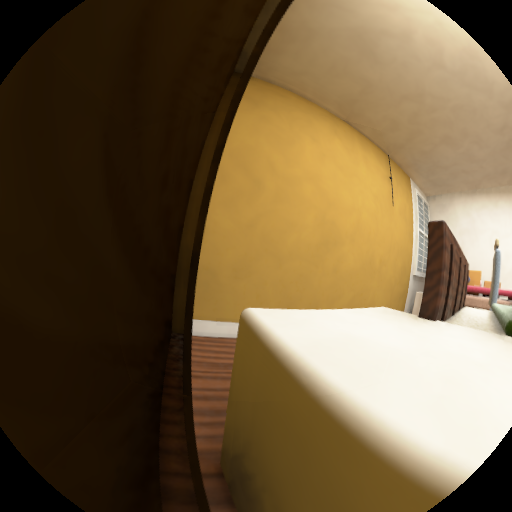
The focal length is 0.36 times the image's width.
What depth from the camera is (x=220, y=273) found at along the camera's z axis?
1.441 metres

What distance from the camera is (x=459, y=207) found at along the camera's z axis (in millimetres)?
2118

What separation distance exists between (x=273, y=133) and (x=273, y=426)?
2.005 meters

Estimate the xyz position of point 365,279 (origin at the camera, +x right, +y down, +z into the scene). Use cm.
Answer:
(137.7, 29.5, 203.9)

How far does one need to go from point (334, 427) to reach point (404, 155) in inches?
143.87

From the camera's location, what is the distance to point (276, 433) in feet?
0.467

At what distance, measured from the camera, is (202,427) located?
0.486 meters

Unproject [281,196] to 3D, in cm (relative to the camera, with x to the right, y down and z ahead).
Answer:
(23.0, -53.6, 160.2)

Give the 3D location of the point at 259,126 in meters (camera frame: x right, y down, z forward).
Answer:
(0.034, -1.268, 1.509)

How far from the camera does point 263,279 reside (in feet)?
5.139

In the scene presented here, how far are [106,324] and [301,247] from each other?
1.648 metres

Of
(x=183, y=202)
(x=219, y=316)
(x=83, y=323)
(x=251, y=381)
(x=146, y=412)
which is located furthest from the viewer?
(x=219, y=316)

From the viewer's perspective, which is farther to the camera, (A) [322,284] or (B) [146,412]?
(A) [322,284]

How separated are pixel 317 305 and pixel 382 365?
1759 millimetres

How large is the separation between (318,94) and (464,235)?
3.876 meters

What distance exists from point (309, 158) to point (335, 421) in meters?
2.044

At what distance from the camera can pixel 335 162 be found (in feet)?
6.015

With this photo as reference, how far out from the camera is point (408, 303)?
2603mm

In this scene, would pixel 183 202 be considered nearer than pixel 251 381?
No

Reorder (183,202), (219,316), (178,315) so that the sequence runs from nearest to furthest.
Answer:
(183,202) → (178,315) → (219,316)

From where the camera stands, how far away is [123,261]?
21.4cm

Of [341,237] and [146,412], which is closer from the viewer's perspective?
[146,412]

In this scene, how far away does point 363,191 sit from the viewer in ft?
6.575
